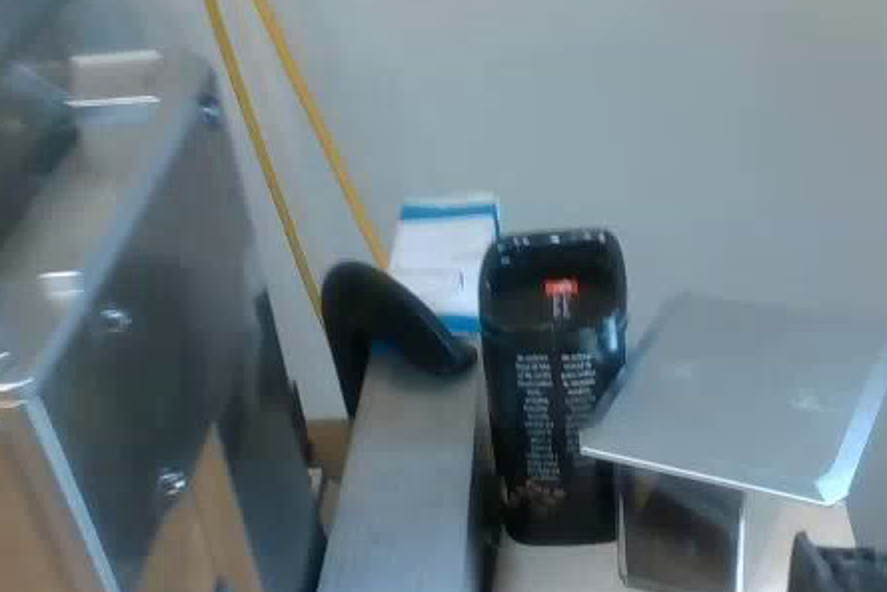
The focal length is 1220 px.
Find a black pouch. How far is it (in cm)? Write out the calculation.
Pixel: (554, 387)
Endpoints: (552, 231), (552, 543)
Apparent span = 543 - 231 = 312 px
Physical span ~ 19.0 cm
Distance from the camera = focal length * physical span / apparent span = 1220 * 19.0 / 312 = 74.3 cm
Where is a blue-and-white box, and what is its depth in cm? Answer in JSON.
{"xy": [444, 237], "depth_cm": 91.8}
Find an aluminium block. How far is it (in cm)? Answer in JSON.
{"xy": [398, 557], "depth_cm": 64.5}
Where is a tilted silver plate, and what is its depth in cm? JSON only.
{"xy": [750, 397], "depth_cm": 64.9}
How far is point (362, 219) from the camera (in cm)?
123.3
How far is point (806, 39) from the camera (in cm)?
113.1
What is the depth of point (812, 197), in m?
1.231
